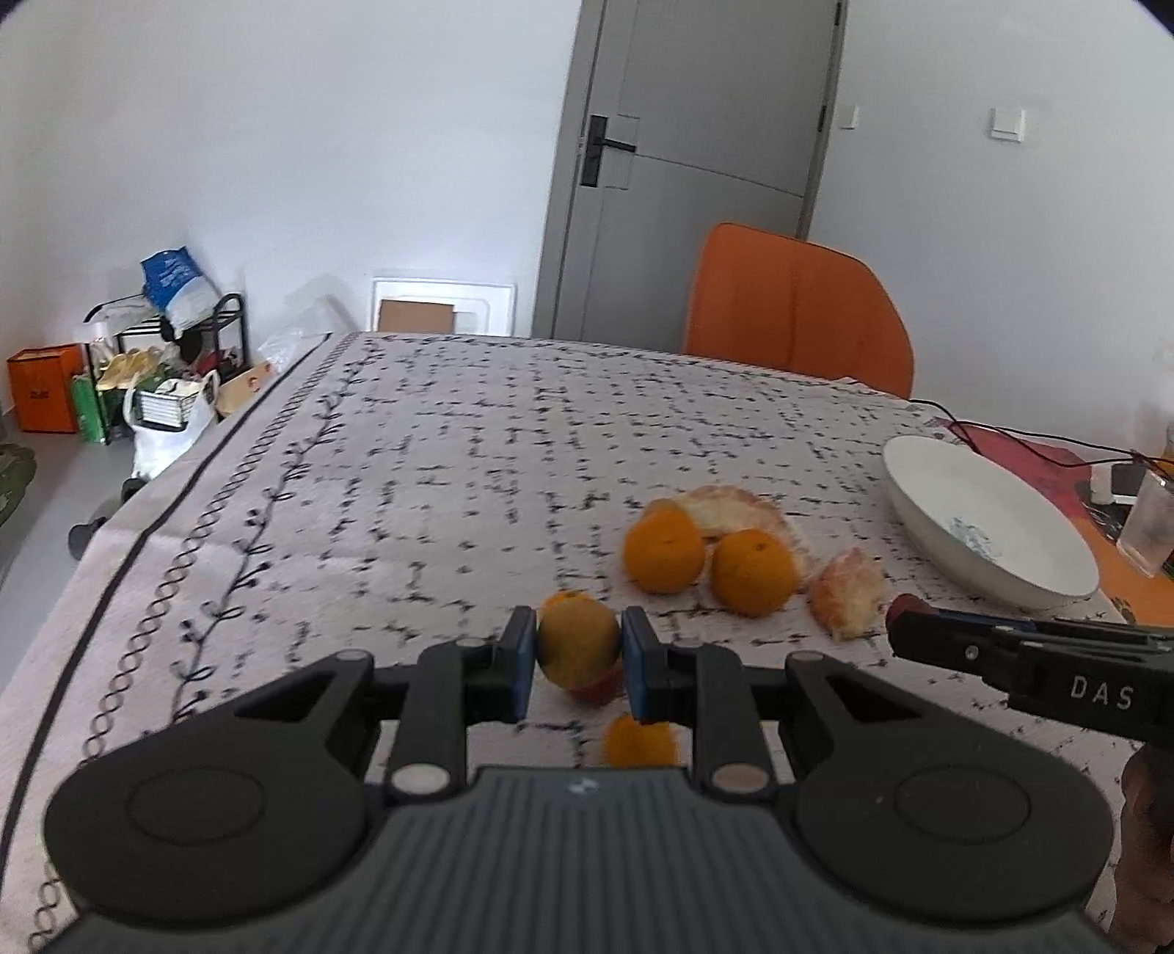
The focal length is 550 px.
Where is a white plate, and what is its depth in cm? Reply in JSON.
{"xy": [988, 528], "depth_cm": 35.4}
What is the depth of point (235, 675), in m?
0.17
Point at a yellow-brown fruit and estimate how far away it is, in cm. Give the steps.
Pixel: (752, 571)
Edges: (721, 603), (781, 543)
Size in pixels = √((781 − 721)² + (603 − 543)²) = 85 px
Physical size ≈ 4.0 cm
Depth = focal length × physical size ÷ size in pixels = 550 × 4.0 ÷ 85 = 25.9 cm
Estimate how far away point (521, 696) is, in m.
0.10
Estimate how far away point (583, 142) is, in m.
1.41
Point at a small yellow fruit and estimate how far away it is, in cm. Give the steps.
Pixel: (577, 627)
Edges: (578, 594), (578, 688)
Size in pixels = 688 − 594 = 94 px
Physical size ≈ 2.5 cm
Depth = focal length × physical size ÷ size in pixels = 550 × 2.5 ÷ 94 = 14.6 cm
